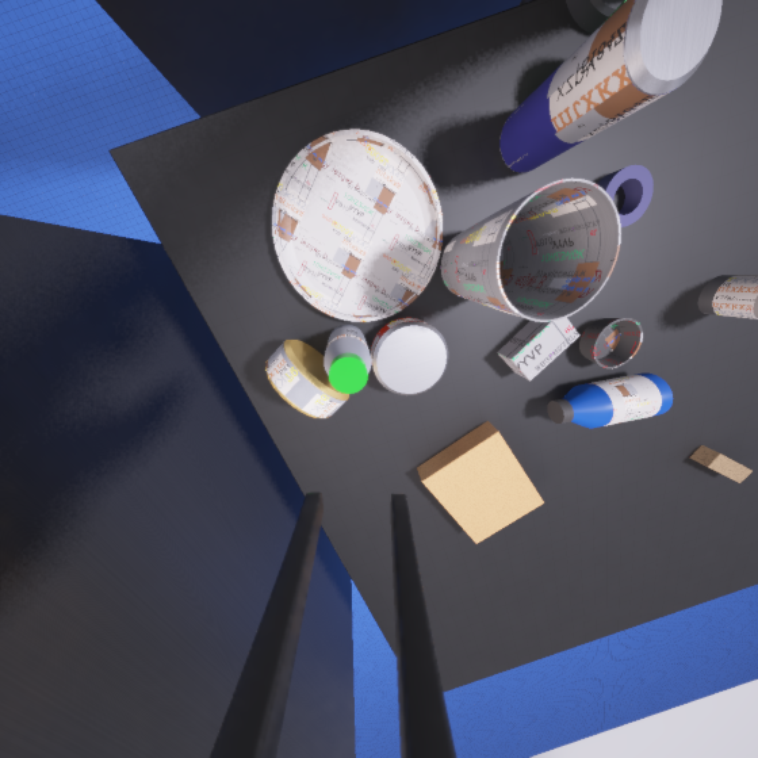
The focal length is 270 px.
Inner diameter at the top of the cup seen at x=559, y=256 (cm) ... 8.3
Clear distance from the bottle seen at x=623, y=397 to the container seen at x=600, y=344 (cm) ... 1.8
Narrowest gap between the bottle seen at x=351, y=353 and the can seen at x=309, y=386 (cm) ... 0.8
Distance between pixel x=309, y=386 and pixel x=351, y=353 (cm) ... 5.3
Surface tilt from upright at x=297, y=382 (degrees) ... 73
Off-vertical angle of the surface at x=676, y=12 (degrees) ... 90
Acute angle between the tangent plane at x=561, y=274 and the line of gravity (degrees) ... 3
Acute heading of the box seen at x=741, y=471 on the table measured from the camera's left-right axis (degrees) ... 26
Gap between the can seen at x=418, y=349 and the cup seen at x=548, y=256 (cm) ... 4.2
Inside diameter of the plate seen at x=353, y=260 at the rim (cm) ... 15.8
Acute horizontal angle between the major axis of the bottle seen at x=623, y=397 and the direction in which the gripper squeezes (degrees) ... 10
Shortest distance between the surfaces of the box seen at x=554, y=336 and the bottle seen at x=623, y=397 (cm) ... 5.4
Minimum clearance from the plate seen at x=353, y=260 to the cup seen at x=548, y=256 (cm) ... 0.7
